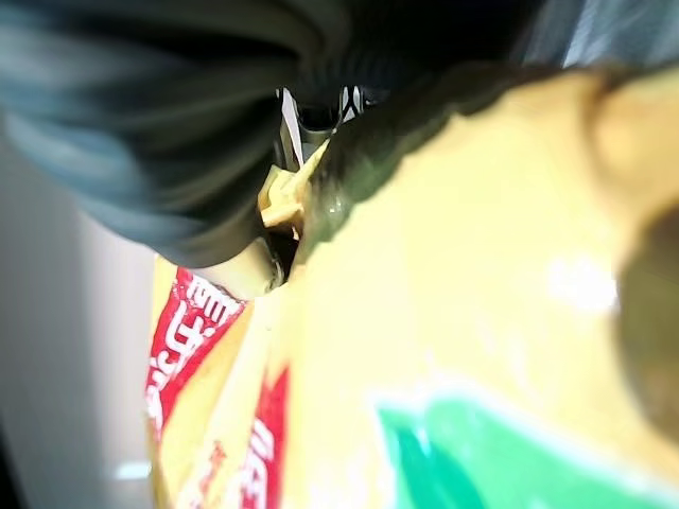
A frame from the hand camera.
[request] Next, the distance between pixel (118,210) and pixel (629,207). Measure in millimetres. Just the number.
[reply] 82
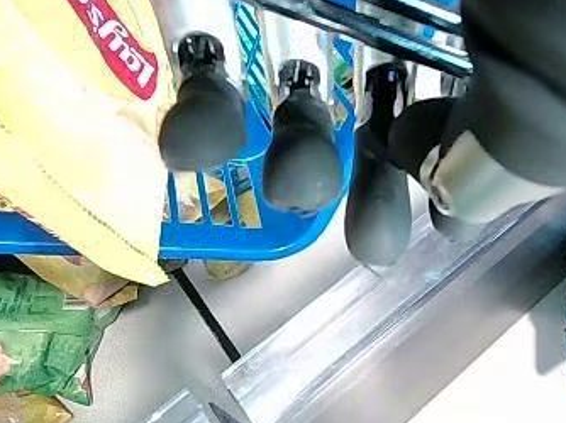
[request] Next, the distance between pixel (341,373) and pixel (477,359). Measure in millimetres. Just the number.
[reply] 298
